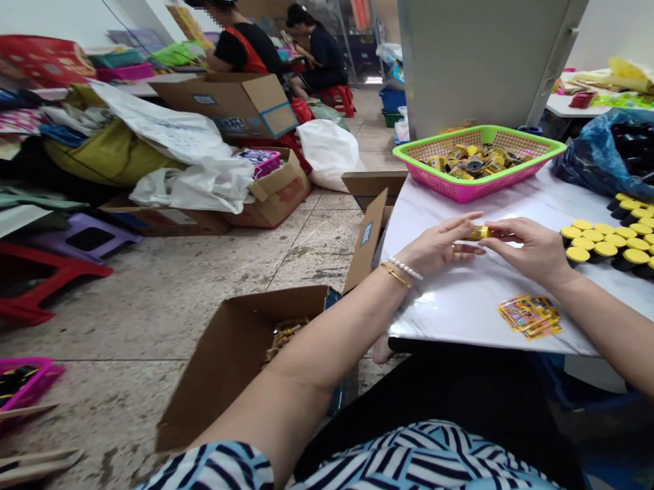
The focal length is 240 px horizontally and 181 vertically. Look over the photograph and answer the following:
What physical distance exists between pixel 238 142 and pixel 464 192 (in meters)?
1.785

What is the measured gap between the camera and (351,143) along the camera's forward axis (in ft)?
5.489

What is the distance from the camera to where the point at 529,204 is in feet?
1.288

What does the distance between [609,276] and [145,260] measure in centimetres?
220.2

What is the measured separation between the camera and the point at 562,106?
70.3 centimetres

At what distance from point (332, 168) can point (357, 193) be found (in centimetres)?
63.8

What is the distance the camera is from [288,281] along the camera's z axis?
1.365 m

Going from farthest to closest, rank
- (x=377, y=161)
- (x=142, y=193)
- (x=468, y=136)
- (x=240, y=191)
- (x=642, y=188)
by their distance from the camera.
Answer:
(x=377, y=161) > (x=142, y=193) > (x=240, y=191) > (x=468, y=136) > (x=642, y=188)

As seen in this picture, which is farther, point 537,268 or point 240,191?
point 240,191

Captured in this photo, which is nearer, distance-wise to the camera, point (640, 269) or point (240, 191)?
point (640, 269)

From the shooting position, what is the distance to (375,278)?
320 millimetres

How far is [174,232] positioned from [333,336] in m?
1.879

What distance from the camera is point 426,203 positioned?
0.481m

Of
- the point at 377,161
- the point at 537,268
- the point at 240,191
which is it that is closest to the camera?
the point at 537,268

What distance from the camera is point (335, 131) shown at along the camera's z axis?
170.2 centimetres

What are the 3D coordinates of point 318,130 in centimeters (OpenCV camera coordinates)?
(-5.6, -100.3, 170.7)

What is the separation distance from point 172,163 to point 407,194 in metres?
1.476

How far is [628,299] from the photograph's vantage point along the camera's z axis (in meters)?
0.224

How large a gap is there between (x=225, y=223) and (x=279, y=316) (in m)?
1.064

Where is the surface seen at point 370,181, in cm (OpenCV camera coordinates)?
(16.8, -34.9, 100.5)

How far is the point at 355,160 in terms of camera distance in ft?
5.427

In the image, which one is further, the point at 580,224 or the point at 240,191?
the point at 240,191

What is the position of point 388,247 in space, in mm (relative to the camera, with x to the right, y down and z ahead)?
(105, 7, 427)
